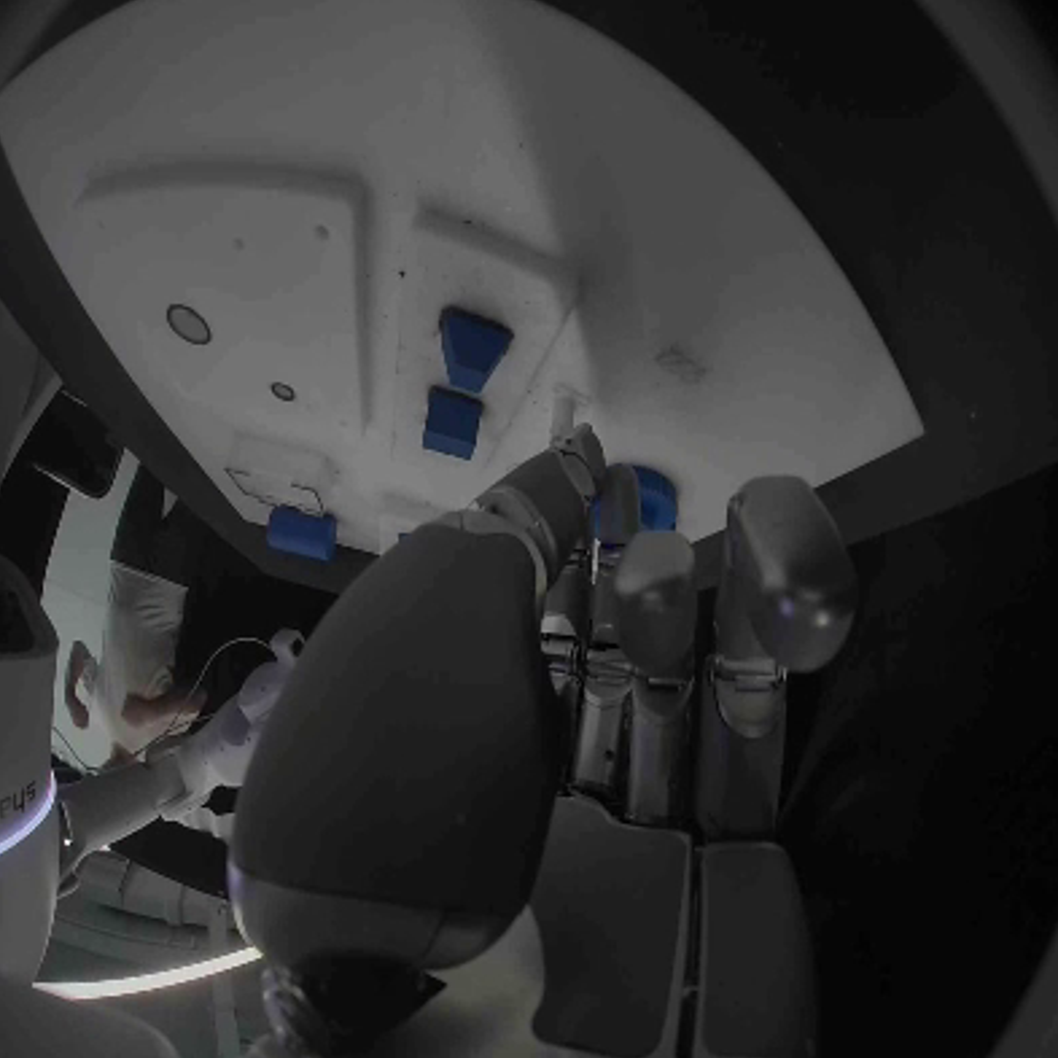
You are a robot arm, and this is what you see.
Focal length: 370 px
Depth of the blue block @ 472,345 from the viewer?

~10.4 cm.

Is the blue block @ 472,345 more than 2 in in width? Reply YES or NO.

NO.

